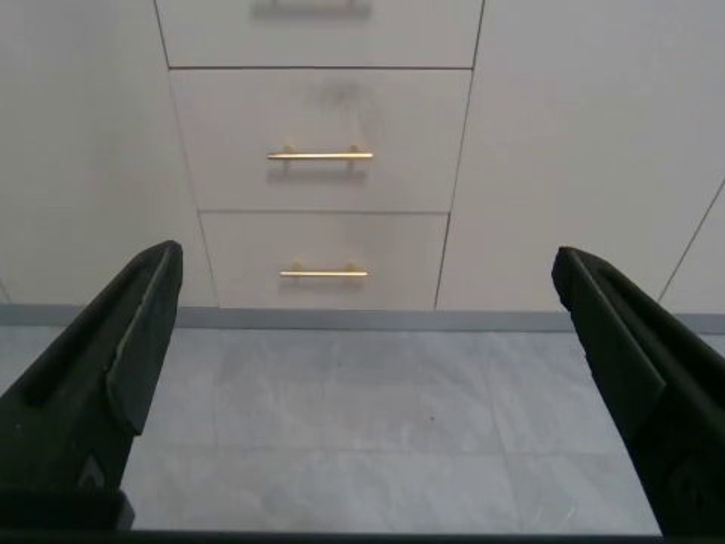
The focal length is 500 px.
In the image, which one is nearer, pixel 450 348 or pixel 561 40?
pixel 561 40

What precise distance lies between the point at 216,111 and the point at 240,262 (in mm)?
262

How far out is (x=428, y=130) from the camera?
0.679 metres

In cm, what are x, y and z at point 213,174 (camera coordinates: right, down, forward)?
(-21.9, -14.3, 71.3)

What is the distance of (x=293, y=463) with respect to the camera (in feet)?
2.526

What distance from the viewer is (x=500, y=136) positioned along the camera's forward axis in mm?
689

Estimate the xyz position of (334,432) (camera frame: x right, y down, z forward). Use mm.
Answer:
(-47, 266, 811)

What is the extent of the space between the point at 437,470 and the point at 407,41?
61.8 cm

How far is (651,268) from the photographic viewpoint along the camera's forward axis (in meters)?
0.861

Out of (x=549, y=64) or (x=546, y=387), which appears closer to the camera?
(x=549, y=64)

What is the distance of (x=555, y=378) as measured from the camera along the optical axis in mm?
916

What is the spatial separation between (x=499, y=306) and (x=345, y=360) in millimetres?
297

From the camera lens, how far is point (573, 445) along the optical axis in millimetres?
821

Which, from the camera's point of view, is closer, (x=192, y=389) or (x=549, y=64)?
(x=549, y=64)

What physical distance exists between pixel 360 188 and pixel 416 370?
0.369m

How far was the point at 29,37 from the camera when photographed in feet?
1.926

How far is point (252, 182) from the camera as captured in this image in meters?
0.721

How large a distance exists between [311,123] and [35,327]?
77.8 cm

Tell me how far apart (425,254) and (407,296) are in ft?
0.315

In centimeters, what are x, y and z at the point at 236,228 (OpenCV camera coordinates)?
(-20.1, -6.8, 77.6)

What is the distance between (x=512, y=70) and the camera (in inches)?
24.83
